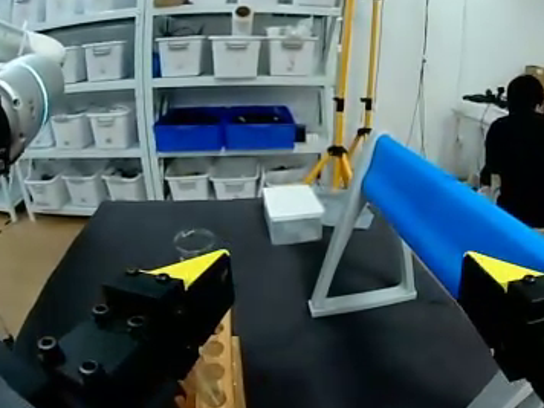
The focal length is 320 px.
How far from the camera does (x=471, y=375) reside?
30.8 centimetres

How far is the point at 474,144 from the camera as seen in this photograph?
98.59 inches

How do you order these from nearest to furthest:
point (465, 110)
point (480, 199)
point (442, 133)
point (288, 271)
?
point (480, 199) < point (288, 271) < point (465, 110) < point (442, 133)

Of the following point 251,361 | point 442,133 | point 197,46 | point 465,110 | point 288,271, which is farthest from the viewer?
point 442,133

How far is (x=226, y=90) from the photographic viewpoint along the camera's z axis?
226.4cm

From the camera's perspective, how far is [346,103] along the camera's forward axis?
2288mm

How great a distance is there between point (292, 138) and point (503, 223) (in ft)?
5.70

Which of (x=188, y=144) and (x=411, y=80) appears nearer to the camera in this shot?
(x=188, y=144)

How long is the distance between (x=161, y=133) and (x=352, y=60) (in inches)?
56.89

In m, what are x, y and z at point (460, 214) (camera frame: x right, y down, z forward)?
(0.127, 0.011, 0.194)

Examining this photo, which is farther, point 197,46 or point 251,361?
point 197,46

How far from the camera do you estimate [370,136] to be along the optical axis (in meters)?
0.34

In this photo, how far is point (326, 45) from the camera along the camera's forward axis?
6.646 ft

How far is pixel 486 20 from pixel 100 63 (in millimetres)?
3118

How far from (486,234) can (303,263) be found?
1.361 feet

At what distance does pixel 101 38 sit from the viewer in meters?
1.98

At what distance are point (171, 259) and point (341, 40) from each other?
1.50 m

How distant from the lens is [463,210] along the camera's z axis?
0.628 feet

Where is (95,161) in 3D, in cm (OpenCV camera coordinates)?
(-136.6, -24.8, 219.0)

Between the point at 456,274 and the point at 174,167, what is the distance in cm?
217.5

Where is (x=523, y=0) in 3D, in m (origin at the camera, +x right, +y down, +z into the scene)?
(2.369, -1.919, 1.932)

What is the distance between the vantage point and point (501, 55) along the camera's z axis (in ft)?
7.23
